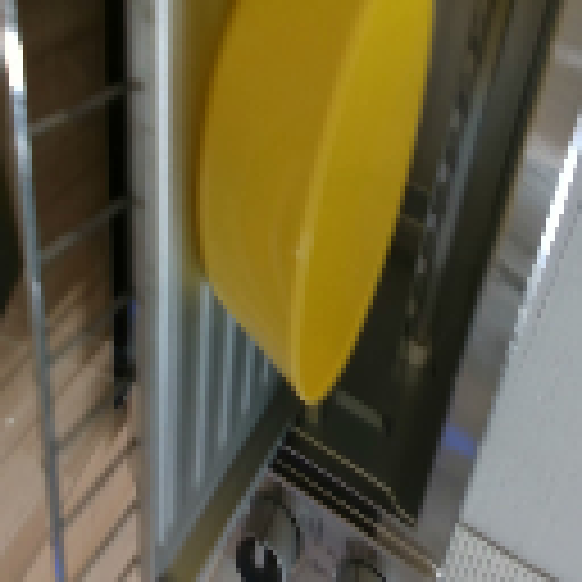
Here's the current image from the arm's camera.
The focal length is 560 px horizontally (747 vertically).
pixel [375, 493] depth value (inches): 12.8
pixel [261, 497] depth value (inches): 13.4
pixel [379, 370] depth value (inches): 14.8
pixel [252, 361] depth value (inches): 11.1
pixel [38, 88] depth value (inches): 9.4
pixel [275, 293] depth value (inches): 6.9
